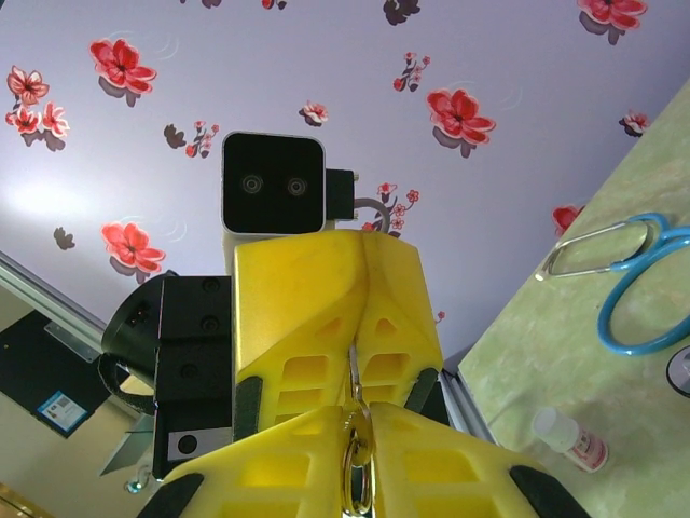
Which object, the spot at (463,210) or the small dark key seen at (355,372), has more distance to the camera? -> The spot at (463,210).
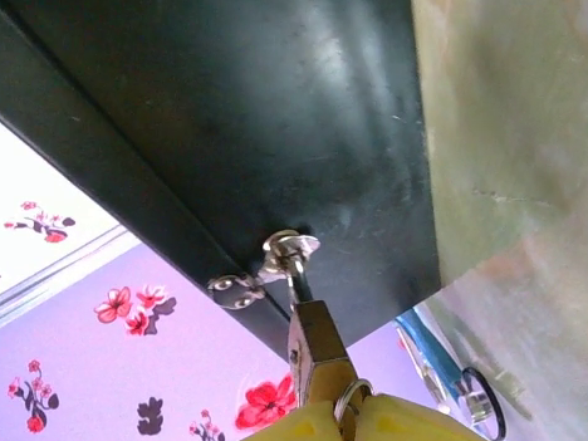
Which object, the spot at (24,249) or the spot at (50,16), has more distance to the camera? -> The spot at (24,249).
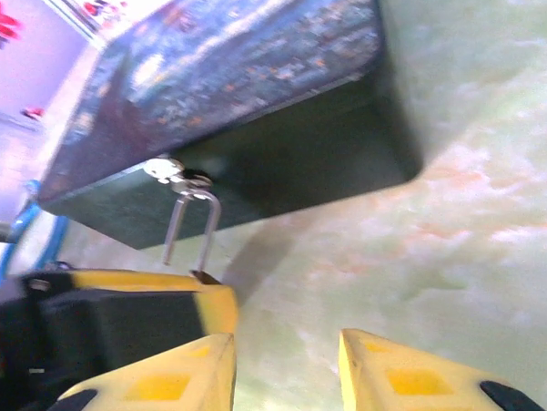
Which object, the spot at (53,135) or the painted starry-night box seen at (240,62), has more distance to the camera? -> The spot at (53,135).
